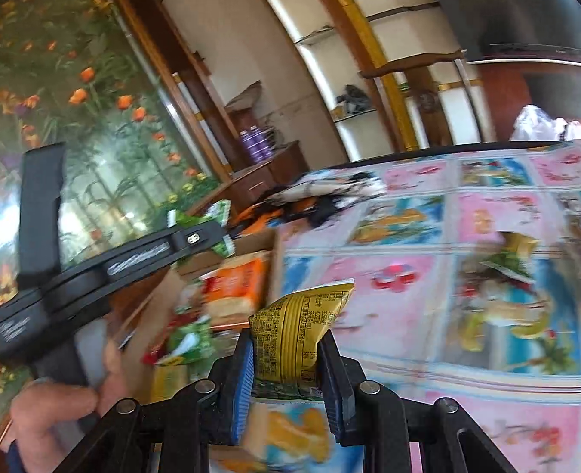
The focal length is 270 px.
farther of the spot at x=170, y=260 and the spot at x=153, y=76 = The spot at x=153, y=76
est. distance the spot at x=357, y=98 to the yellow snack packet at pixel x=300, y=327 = 149.6 centimetres
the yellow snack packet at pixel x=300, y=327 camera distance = 10.2 centimetres
